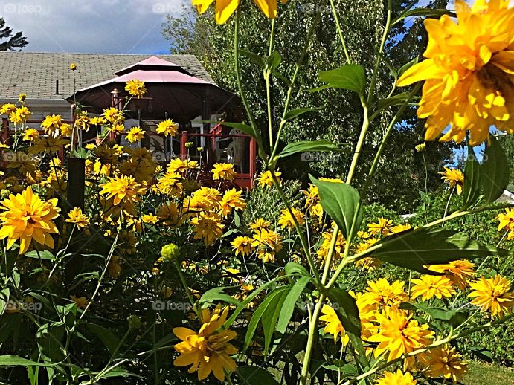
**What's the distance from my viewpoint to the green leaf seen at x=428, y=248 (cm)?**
75.0

